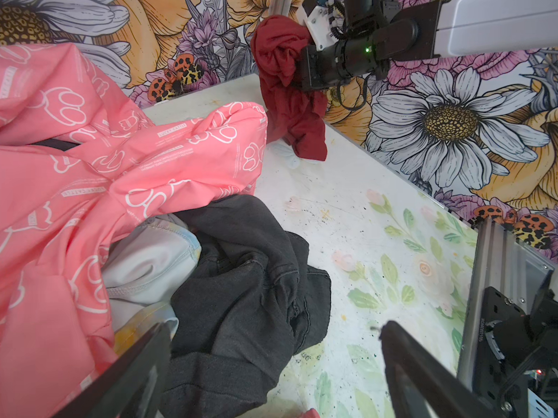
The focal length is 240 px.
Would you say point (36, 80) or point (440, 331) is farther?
point (440, 331)

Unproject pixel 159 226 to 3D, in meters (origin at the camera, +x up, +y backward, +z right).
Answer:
(-0.019, -0.286, -0.144)

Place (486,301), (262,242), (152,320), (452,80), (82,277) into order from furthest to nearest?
(452,80), (486,301), (262,242), (152,320), (82,277)

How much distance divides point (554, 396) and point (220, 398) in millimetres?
497

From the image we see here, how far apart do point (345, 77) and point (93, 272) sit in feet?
1.386

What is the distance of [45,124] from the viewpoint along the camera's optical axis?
263 millimetres

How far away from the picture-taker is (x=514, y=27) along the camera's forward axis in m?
0.239

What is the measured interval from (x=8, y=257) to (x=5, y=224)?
0.040 meters

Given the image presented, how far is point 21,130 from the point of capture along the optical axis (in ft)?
0.808

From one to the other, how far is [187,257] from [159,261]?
3.5cm

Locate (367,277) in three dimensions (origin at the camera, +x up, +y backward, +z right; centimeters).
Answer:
(-10.7, -40.9, 14.9)

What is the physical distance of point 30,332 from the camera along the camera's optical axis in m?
0.144

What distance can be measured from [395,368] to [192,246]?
0.249 metres

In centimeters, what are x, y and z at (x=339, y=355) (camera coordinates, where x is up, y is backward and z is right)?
(-18.4, -32.9, 8.2)

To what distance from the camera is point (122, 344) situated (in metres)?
0.217

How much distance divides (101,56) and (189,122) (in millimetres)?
233

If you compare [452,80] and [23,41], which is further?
[452,80]

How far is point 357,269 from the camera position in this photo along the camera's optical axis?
0.413 meters

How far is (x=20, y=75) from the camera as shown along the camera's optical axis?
0.739 feet

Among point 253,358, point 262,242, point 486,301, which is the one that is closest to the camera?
point 253,358

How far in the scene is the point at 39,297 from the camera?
149 mm

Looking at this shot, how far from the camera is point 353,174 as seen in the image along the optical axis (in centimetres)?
55.8

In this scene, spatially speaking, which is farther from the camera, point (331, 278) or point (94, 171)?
point (331, 278)
